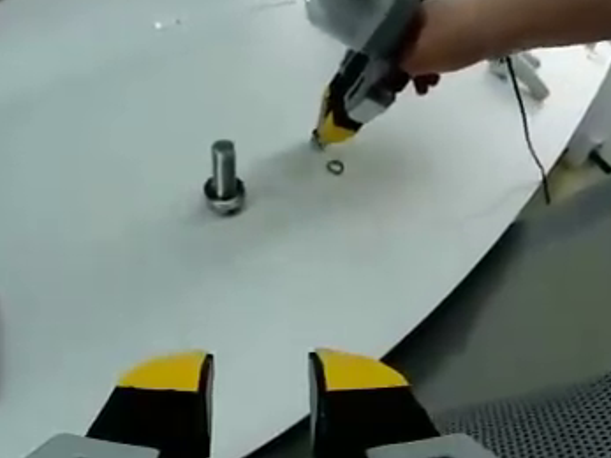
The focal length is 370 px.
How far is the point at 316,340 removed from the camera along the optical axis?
10.64 inches

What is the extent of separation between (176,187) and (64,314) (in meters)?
0.157

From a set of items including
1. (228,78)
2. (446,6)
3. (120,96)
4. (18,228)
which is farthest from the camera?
(228,78)

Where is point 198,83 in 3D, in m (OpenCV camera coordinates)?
(-0.135, -0.186, 0.439)

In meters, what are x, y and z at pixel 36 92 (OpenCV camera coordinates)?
(-0.375, -0.186, 0.398)

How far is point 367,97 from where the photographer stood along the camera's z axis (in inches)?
11.39

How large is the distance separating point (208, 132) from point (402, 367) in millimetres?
300

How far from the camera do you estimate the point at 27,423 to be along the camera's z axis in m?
0.187

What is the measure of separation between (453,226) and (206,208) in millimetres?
239

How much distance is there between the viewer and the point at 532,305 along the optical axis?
0.302m

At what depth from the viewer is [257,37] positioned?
1.755ft

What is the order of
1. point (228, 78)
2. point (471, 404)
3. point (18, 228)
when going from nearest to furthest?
point (471, 404) < point (18, 228) < point (228, 78)

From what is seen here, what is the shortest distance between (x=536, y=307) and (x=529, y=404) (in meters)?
0.095

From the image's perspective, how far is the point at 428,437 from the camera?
0.229ft

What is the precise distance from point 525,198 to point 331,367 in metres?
0.403

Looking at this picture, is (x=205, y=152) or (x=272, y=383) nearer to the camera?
(x=272, y=383)

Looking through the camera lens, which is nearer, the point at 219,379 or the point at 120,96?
the point at 219,379

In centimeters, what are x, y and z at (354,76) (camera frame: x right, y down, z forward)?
(4.9, -13.9, 32.3)

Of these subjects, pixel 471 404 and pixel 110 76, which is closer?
pixel 471 404

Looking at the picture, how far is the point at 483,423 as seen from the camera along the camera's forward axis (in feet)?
0.778

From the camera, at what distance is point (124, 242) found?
292 mm

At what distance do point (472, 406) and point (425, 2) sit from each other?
0.310 meters

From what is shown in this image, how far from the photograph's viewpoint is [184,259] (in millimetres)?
293
